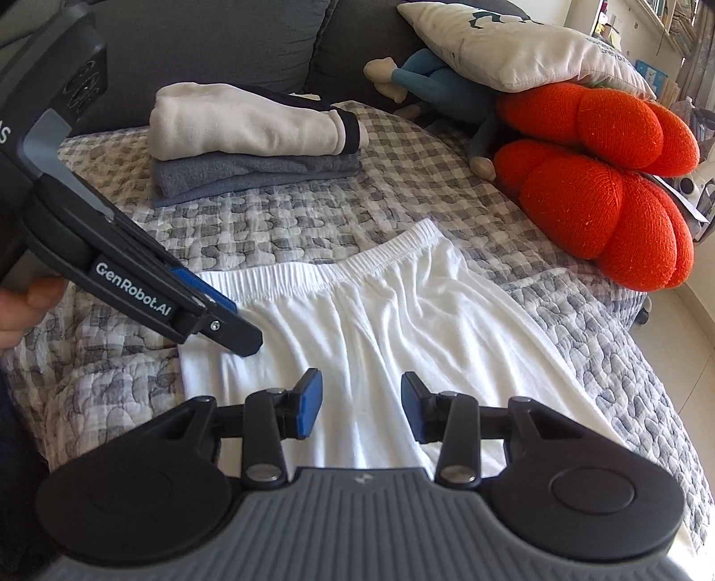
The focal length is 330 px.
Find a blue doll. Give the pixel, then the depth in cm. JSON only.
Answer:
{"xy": [429, 76], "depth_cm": 50.3}

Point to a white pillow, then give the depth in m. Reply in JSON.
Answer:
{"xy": [514, 45], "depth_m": 0.320}

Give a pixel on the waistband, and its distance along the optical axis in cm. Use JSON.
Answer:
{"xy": [335, 268], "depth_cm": 25.3}

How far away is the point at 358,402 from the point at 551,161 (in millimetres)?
386

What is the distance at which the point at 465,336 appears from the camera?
215 millimetres

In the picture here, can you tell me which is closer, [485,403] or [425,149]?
[485,403]

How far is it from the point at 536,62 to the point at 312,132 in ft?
1.026

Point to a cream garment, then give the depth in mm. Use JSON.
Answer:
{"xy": [250, 121], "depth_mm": 278}

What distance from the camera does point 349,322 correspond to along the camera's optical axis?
0.688ft

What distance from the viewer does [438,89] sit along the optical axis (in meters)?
0.464

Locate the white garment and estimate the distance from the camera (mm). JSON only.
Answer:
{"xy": [380, 322], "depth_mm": 211}

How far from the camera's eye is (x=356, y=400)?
0.556 feet

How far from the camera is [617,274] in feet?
1.030

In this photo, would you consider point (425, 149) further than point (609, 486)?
Yes

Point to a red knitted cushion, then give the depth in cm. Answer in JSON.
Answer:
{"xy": [603, 179], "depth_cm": 30.1}

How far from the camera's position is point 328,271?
24.8 centimetres

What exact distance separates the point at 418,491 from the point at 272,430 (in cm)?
3.7

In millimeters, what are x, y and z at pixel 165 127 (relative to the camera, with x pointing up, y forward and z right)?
(146, 224, -169)

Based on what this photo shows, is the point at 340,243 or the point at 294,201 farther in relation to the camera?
the point at 294,201

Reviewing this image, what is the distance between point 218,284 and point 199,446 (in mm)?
166

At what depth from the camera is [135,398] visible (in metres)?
0.148

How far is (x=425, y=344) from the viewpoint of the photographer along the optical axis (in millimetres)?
210

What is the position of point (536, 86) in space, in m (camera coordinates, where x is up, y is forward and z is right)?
(0.286, 0.339, 0.240)
